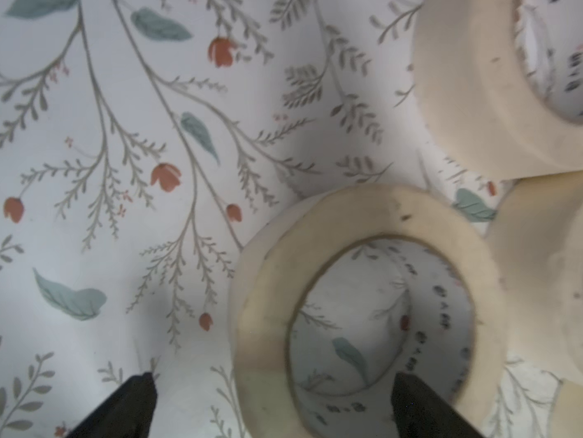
(1) Report the depth value at the art tape roll at (304,240).
Solution: 93 mm.
(2) In this wrist-cam shot, is the art tape roll at (304,240) on the left or the right side of the fingers?
Solution: Right.
